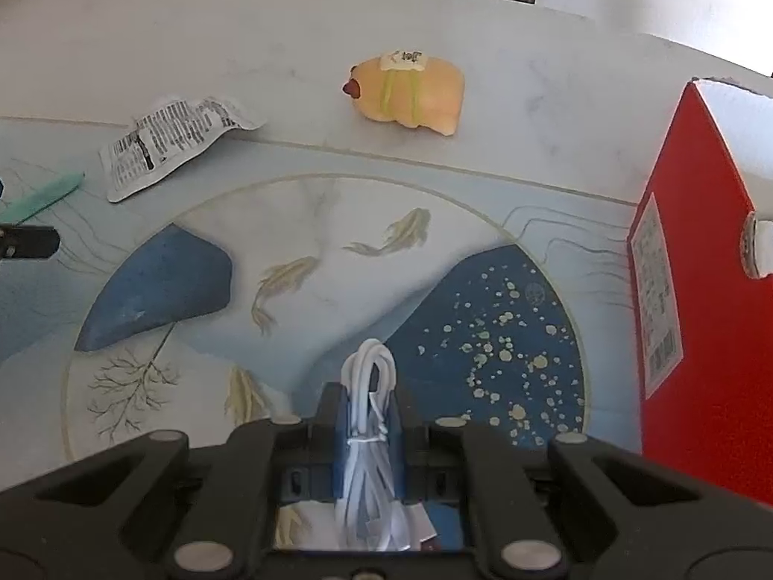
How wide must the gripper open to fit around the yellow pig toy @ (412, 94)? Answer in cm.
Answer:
4.7 cm.
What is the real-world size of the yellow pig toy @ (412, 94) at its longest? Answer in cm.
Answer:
7.3 cm.
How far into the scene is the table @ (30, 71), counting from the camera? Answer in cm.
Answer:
43.7 cm.
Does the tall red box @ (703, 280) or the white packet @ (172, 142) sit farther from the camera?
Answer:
The white packet.
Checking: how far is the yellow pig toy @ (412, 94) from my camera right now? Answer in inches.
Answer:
12.8 in.
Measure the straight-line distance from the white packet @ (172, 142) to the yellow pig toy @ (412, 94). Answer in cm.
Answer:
15.2 cm.
